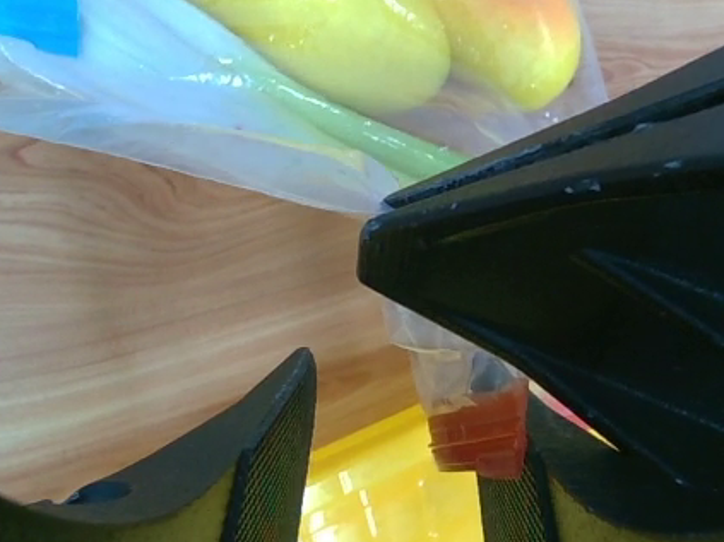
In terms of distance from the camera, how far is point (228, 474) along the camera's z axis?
83mm

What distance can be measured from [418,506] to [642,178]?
0.25 meters

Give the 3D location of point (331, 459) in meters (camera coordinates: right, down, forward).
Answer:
(-0.012, 0.077, 0.272)

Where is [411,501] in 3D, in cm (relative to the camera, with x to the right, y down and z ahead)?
(2.2, 10.1, 28.9)

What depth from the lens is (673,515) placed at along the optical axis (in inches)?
2.59

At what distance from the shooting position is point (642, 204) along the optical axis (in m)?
0.07

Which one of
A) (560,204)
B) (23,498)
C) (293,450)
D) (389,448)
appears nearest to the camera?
(560,204)

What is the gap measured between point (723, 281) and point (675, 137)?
16mm

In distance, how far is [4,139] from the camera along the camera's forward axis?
0.748ft

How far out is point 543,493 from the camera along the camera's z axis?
3.18 inches

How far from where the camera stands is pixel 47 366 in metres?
0.23

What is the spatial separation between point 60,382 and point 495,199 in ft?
0.66

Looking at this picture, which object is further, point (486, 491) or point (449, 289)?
point (486, 491)

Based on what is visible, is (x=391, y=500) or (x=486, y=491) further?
(x=391, y=500)

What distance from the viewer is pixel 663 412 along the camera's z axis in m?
0.08

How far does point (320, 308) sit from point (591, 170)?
8.36 inches

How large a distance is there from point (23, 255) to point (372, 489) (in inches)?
6.36

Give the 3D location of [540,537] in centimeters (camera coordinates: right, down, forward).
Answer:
(2.2, 3.3, 8.0)

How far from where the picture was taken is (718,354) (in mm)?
72

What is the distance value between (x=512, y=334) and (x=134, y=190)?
0.19 m

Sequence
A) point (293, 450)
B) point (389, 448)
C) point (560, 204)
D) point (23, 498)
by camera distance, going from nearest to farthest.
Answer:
point (560, 204) < point (293, 450) < point (23, 498) < point (389, 448)

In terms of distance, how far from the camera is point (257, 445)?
94 mm

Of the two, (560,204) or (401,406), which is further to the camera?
(401,406)
